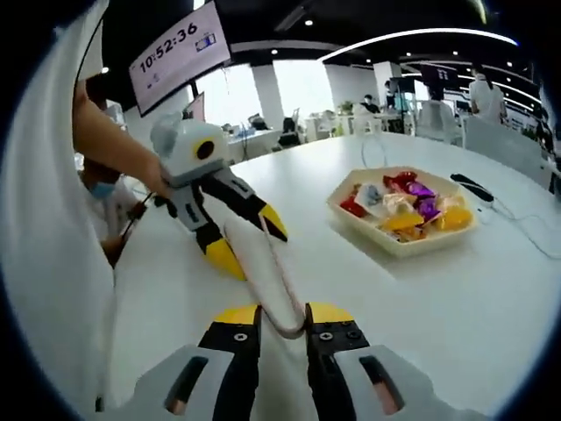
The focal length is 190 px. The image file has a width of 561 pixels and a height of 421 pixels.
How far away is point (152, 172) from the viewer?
219 mm

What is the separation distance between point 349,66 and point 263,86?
298.9 cm

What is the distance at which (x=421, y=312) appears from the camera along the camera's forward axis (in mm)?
104

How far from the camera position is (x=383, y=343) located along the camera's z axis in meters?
0.097

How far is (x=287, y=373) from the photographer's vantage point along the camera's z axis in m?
0.095

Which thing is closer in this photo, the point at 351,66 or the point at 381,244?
the point at 381,244

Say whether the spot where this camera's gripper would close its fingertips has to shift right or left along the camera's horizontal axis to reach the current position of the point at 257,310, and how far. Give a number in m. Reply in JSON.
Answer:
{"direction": "left", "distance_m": 0.027}

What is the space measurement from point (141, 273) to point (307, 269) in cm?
25.2

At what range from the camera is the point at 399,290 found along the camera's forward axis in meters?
0.130

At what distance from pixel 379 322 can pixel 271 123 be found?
5.064 meters

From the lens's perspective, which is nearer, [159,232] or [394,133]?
[159,232]

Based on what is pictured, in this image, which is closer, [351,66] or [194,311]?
[194,311]

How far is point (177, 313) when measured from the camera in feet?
0.501

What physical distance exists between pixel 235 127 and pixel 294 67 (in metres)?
3.374

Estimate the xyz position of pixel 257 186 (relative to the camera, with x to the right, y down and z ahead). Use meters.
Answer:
(-0.061, -0.072, 0.420)

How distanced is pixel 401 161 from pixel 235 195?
42.4cm

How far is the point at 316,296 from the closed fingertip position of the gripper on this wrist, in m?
0.032

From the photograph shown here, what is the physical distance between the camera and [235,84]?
371.1cm

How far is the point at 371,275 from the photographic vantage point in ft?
0.505

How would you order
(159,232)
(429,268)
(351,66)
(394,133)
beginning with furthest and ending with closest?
(351,66)
(394,133)
(159,232)
(429,268)

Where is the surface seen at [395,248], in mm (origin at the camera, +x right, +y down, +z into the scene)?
(103, 28, 148)

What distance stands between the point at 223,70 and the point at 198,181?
4.854 meters

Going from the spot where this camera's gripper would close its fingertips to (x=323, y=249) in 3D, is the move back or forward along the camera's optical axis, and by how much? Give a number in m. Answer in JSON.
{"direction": "forward", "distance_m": 0.073}

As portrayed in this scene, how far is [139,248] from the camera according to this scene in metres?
0.288

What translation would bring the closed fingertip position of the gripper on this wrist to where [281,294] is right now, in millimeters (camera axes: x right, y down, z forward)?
(-13, 15, 32)

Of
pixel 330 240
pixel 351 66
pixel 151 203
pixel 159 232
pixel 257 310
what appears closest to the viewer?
pixel 257 310

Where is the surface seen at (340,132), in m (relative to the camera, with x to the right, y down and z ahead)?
(1.225, -1.851, 3.571)
